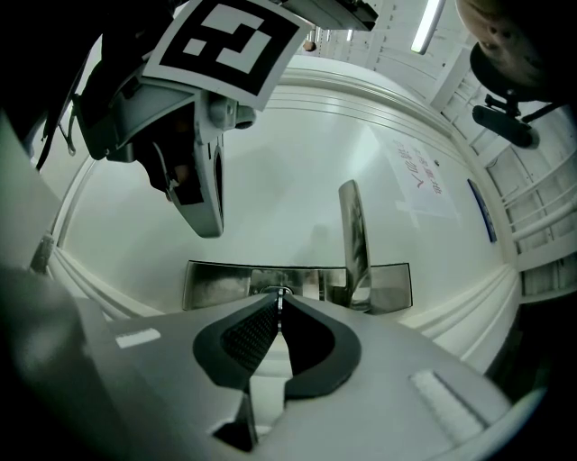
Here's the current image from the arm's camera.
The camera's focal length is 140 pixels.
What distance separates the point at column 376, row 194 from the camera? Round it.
9 inches.
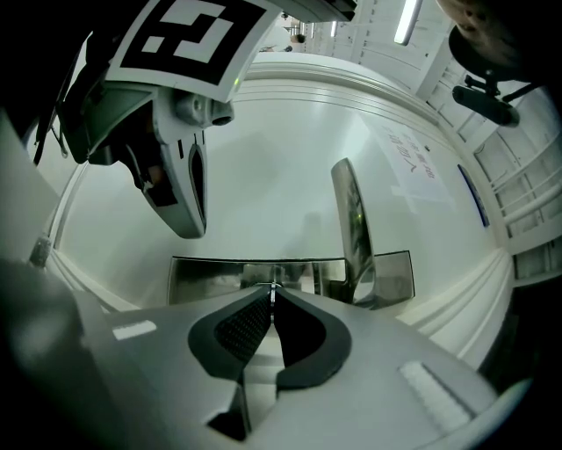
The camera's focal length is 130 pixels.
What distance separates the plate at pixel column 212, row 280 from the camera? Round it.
5 inches.
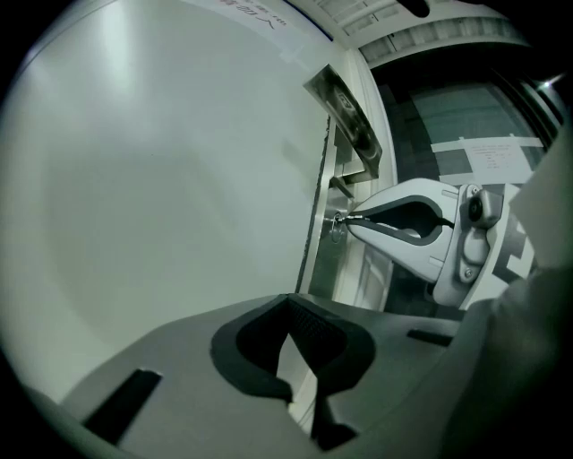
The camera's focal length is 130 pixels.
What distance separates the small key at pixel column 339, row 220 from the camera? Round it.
6 inches.
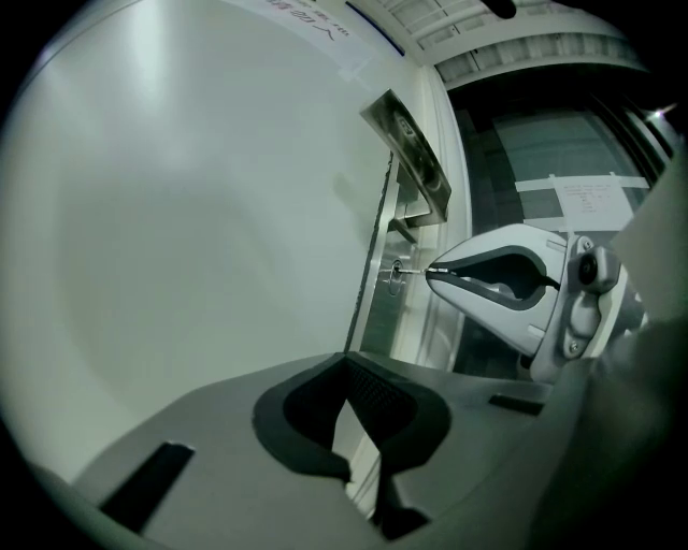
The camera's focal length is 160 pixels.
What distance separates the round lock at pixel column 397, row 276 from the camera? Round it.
7 inches.
